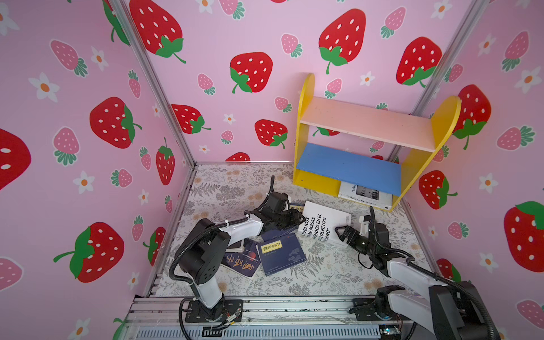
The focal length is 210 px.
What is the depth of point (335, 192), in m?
1.095
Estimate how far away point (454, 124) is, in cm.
65.7
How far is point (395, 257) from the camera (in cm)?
64.3
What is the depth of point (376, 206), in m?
1.025
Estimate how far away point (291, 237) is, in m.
0.929
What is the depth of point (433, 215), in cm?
91.4
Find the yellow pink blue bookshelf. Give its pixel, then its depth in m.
(321, 167), 1.038 m
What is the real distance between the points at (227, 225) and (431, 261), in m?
0.931
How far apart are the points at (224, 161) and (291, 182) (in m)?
0.447
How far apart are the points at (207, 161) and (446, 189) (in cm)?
122.2
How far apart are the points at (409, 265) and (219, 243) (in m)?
0.521
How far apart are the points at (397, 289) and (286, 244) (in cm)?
43.6
